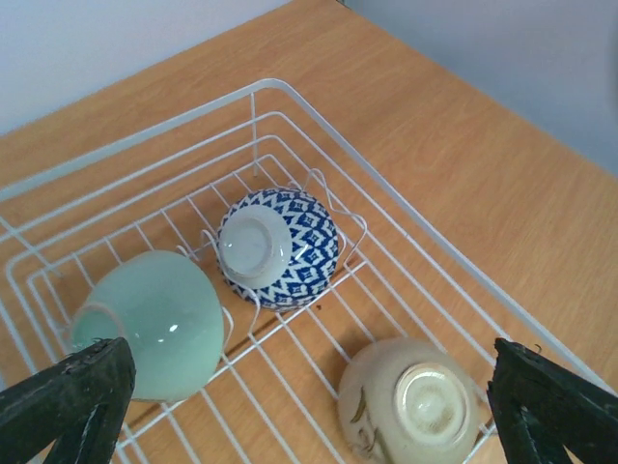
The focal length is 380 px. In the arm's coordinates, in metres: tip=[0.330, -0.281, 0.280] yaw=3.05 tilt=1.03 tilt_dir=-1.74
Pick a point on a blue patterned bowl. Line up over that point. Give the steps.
Blue patterned bowl: pixel (275, 234)
Spot straight below the gripper: (267, 436)
Gap right in the picture ~ -0.008 m, ignoring height (the point only appears right of the landing spot because of the viewpoint)
Gap up in the picture ~ 0.134 m
Picture right, in the arm's axes = (cos(yaw), sin(yaw)) = (cos(3.05), sin(3.05)) = (-0.996, 0.091)
Picture up, in the arm's axes = (-sin(yaw), cos(yaw)) = (-0.091, -0.996)
Move = gap right * picture right + gap up * picture up = -0.008 * (-0.996, 0.091) + 0.134 * (-0.091, -0.996) = (-0.004, -0.134) m
Target = tip + move = (0.330, -0.281) + (-0.004, -0.134) = (0.326, -0.415) m
Distance to move = sqrt((-0.004)**2 + (-0.134)**2) = 0.134 m
Lined up before moving (within 0.02 m)? 0.134 >= 0.02, so no
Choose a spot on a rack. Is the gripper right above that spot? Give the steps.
Rack: pixel (402, 280)
Spot straight below the gripper: (267, 436)
Gap right in the picture ~ 0.135 m
Gap up in the picture ~ 0.153 m
Picture right, in the arm's axes = (cos(yaw), sin(yaw)) = (cos(3.05), sin(3.05)) = (-0.996, 0.091)
Picture up, in the arm's axes = (-sin(yaw), cos(yaw)) = (-0.091, -0.996)
Move = gap right * picture right + gap up * picture up = 0.135 * (-0.996, 0.091) + 0.153 * (-0.091, -0.996) = (-0.148, -0.140) m
Target = tip + move = (0.330, -0.281) + (-0.148, -0.140) = (0.182, -0.421) m
Distance to move = sqrt((-0.148)**2 + (-0.140)**2) = 0.204 m
Lined up (within 0.02 m)? 0.204 >= 0.02, so no
